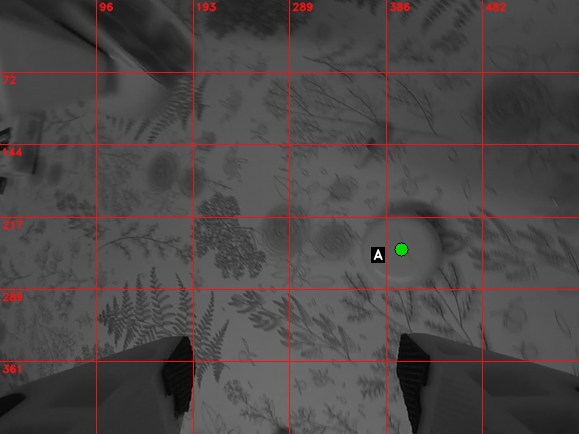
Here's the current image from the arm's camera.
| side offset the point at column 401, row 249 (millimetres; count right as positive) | 67 |
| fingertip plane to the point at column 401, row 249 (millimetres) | 118 |
